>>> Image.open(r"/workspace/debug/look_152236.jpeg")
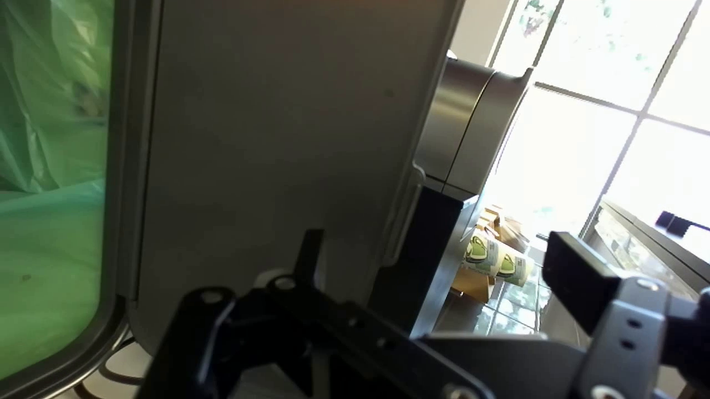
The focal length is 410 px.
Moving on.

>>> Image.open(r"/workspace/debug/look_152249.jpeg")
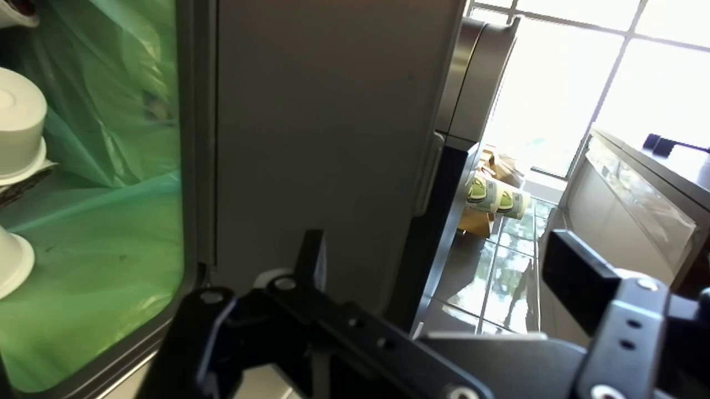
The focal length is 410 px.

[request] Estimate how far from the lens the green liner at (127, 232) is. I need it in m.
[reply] It's roughly 0.24 m from the lens.
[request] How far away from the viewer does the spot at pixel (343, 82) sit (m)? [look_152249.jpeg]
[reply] Roughly 0.18 m.
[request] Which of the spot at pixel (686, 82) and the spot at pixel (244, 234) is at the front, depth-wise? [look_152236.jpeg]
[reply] The spot at pixel (244, 234) is closer.
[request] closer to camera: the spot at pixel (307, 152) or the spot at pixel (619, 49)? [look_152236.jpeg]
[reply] The spot at pixel (307, 152) is nearer the lens.
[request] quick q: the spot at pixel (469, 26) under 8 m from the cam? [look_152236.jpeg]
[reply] Yep.
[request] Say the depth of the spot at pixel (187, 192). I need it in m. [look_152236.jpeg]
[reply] About 0.17 m.
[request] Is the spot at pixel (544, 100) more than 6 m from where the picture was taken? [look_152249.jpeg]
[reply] Nope.
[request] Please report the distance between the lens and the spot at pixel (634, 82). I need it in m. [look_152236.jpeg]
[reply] Roughly 3.02 m.
